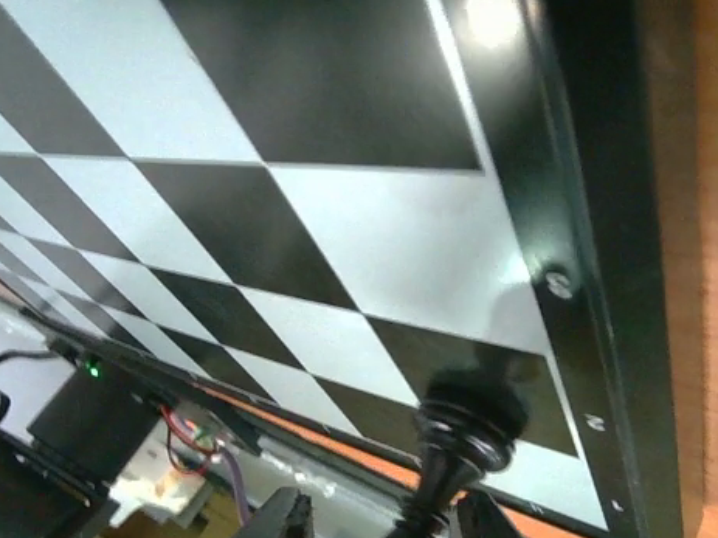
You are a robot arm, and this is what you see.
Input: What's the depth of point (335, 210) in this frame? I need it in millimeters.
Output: It's 79 millimeters away.
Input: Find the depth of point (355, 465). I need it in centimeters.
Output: I'd say 29.4 centimeters.
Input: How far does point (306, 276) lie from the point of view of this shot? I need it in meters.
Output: It's roughly 0.100 meters from the lens.
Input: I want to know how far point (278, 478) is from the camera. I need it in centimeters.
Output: That's 42.0 centimeters.
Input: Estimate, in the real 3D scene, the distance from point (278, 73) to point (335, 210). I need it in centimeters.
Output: It comes to 2.0 centimeters.
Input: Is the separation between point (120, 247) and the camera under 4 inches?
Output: no
